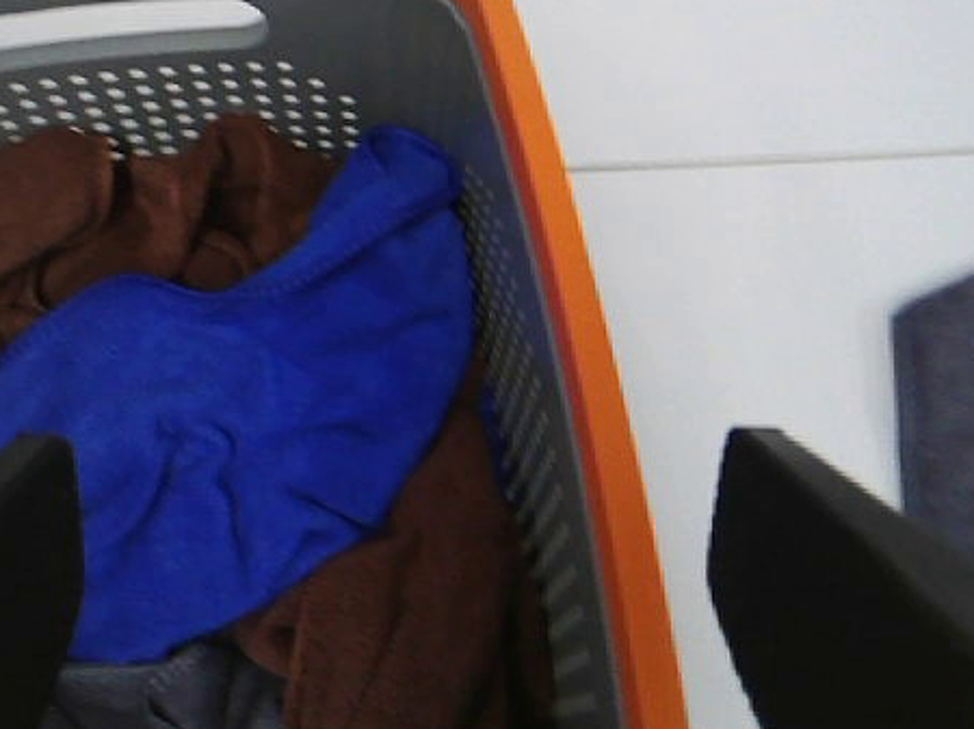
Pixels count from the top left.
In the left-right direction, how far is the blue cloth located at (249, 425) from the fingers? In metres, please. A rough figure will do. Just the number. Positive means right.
-0.05
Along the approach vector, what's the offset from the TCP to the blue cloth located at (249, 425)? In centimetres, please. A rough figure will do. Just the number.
22
